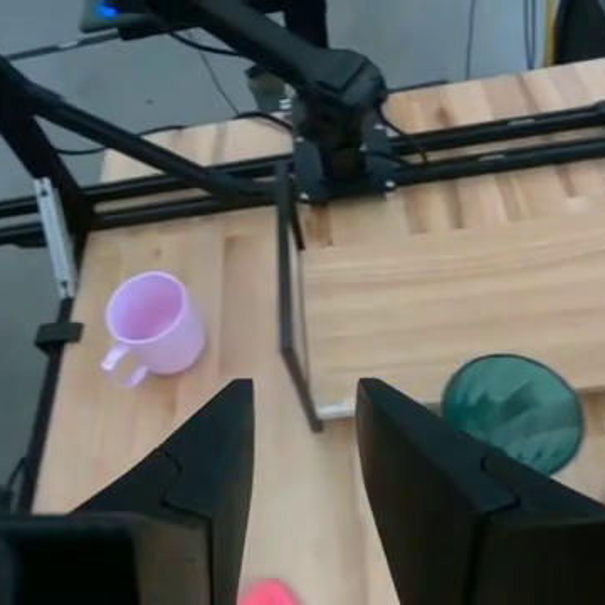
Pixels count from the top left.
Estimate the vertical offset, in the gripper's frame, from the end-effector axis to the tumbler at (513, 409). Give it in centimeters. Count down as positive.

+17.1

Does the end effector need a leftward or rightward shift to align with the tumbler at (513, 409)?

right

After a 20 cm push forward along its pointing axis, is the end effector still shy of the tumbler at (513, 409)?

Yes

